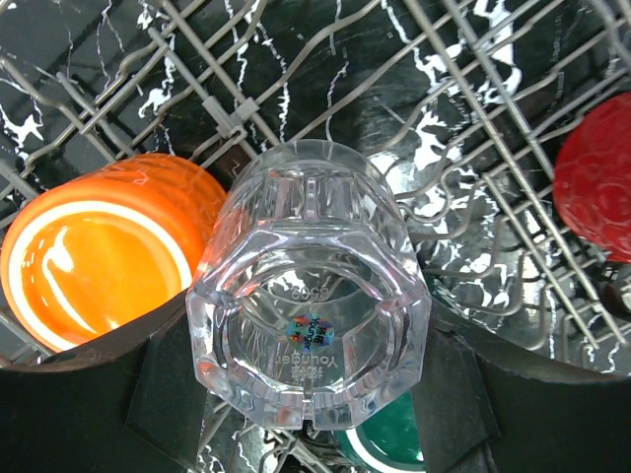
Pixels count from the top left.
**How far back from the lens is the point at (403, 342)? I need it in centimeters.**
About 8.7 cm from the camera.

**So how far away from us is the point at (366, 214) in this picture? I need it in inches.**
Roughly 4.4 in.

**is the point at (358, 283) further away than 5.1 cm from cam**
Yes.

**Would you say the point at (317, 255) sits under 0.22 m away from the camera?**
Yes.

